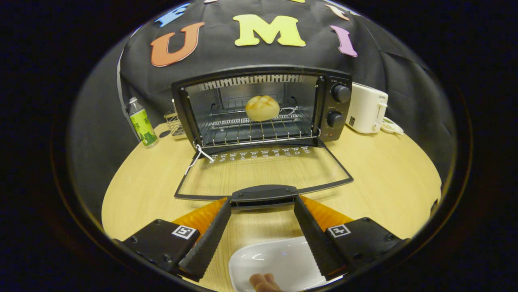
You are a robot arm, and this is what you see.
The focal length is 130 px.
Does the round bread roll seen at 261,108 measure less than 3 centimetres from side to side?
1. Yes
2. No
2

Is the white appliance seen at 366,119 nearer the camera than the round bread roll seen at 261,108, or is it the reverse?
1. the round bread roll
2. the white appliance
1

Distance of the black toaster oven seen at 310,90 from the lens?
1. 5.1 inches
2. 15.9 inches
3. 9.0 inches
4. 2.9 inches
3

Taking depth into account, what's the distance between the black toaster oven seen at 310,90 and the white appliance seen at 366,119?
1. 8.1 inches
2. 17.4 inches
1

